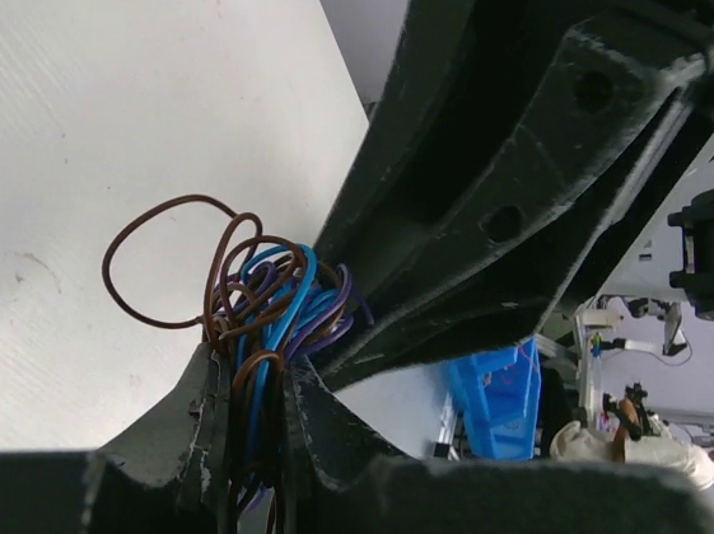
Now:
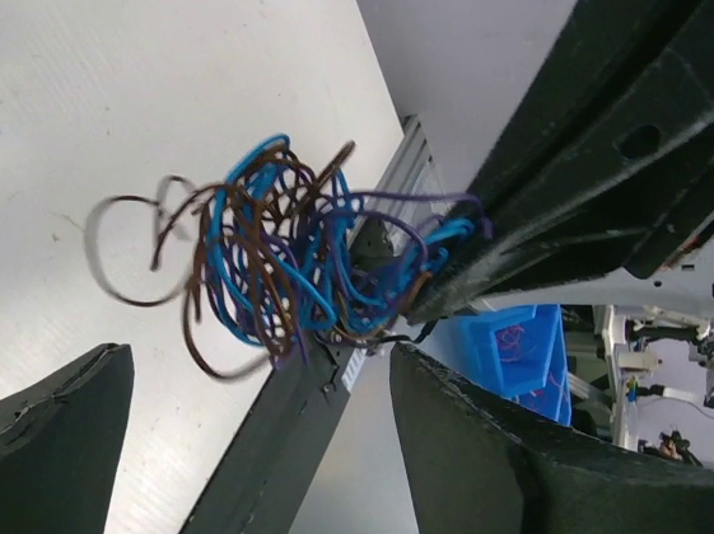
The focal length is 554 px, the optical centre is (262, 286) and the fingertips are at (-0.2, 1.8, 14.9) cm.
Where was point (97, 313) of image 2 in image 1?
[71, 351]
